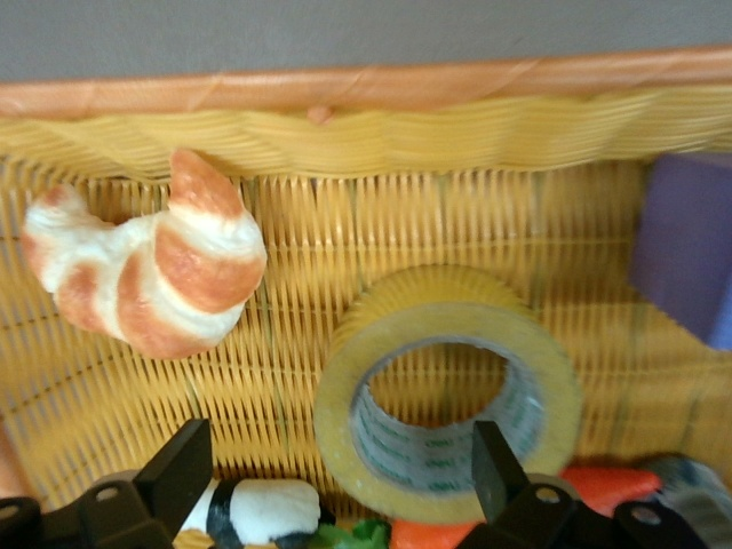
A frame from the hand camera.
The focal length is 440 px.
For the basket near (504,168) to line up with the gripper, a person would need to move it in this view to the left.
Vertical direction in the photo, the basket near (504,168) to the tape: down.
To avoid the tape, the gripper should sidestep left.
